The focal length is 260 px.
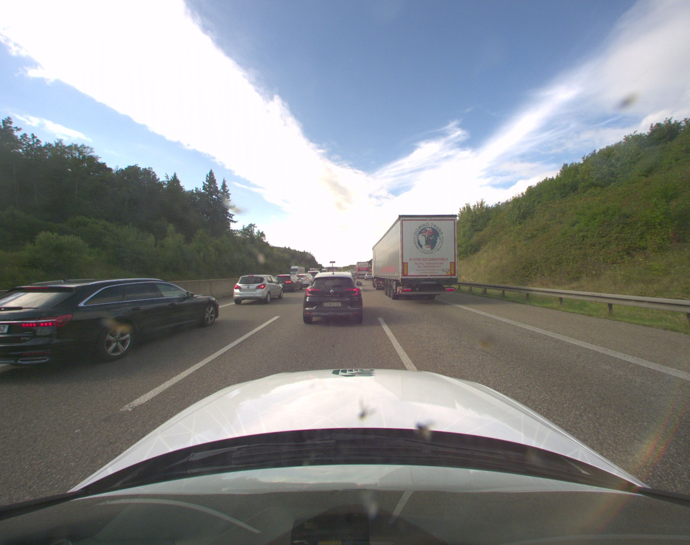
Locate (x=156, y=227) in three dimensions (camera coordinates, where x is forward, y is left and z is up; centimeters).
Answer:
(6895, 5170, 1142)

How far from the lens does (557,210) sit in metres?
24.9

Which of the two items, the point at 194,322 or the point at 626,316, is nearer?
the point at 194,322

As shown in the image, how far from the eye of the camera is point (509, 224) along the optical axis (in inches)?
1314

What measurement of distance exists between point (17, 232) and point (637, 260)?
57.2 meters

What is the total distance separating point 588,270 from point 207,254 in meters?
67.0

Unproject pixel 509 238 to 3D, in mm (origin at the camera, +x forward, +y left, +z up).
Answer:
(27600, -17015, 3399)

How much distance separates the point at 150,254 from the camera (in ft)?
132

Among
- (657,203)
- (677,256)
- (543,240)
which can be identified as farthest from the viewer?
(543,240)

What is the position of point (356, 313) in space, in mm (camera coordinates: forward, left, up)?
(7201, -178, -1182)

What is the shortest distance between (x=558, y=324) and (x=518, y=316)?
4.75ft

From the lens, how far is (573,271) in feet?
47.9

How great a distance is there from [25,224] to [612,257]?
57.3 m

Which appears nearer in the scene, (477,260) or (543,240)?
(543,240)

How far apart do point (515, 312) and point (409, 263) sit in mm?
4306

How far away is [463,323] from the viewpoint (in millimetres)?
7415

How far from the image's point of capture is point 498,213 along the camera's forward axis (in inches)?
1748

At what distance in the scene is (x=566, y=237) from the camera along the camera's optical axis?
17295 mm

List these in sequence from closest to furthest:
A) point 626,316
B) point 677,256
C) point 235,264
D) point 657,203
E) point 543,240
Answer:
point 626,316 → point 677,256 → point 657,203 → point 543,240 → point 235,264

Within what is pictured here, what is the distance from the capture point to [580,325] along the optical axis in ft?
23.0

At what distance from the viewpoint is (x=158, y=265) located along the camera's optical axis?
132ft

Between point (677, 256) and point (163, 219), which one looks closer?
point (677, 256)

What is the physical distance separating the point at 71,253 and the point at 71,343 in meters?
35.1
